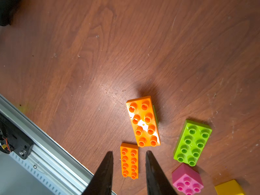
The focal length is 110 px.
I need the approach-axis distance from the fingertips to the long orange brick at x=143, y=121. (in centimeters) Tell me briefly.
5.0 centimeters in the pointing direction.

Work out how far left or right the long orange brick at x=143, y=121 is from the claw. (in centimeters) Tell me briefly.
My estimate is 1.5 centimeters right.

